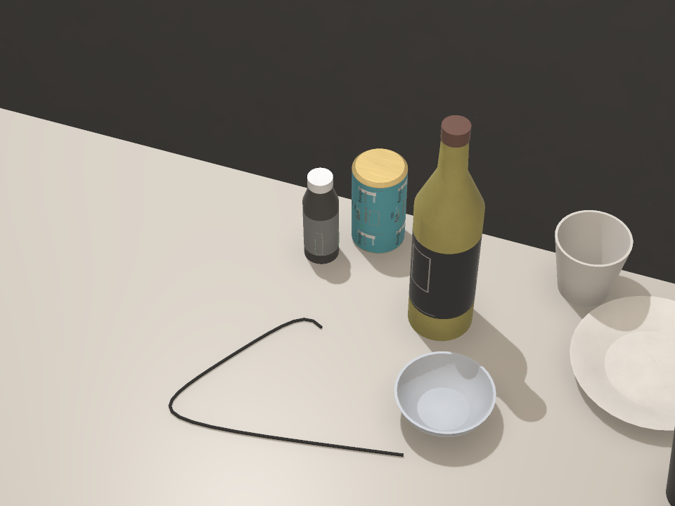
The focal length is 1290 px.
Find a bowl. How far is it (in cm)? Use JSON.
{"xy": [445, 393], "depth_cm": 143.5}
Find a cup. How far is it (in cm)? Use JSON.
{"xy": [590, 247], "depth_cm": 154.2}
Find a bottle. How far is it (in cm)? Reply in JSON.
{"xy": [446, 240], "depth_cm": 136.4}
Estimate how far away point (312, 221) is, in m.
1.52
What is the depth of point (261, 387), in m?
1.45
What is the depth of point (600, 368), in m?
1.46
